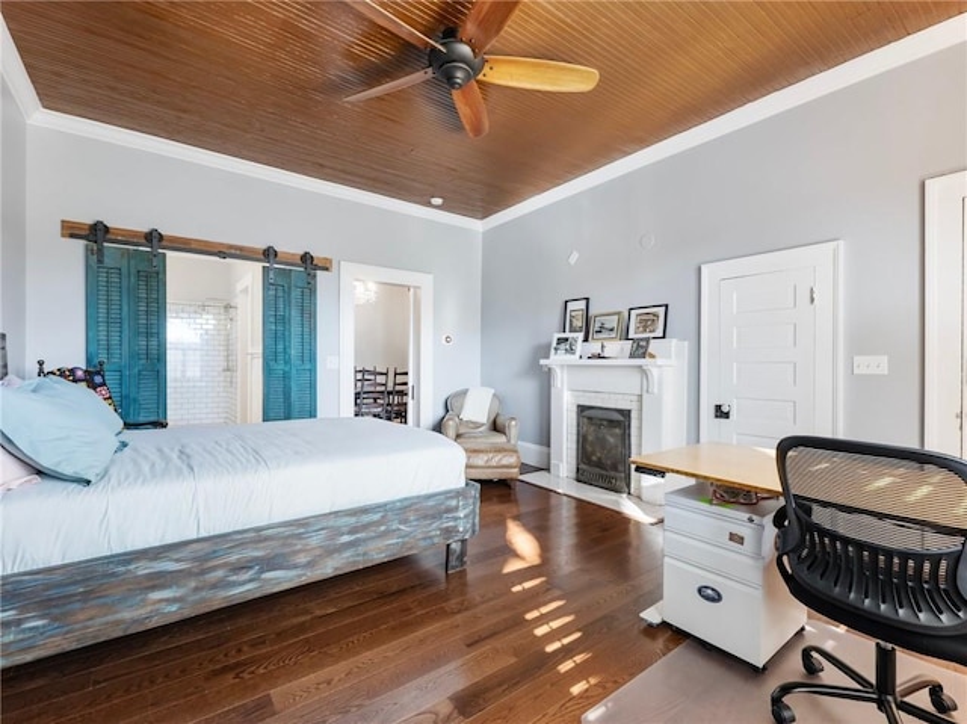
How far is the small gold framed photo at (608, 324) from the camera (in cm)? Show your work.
Edge pixels: (589, 326), (622, 326)
Actual size ~ 32.7 cm
Size in pixels = 622 - 589 = 33 px
Focal length ~ 440 px
Distance = focal length * actual size / size in pixels = 440 * 32.7 / 33 = 436.0 cm
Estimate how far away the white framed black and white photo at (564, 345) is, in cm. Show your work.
Edge pixels: (551, 344), (582, 344)
Actual size ~ 32.6 cm
Size in pixels = 582 - 551 = 31 px
Distance = focal length * actual size / size in pixels = 440 * 32.6 / 31 = 462.7 cm
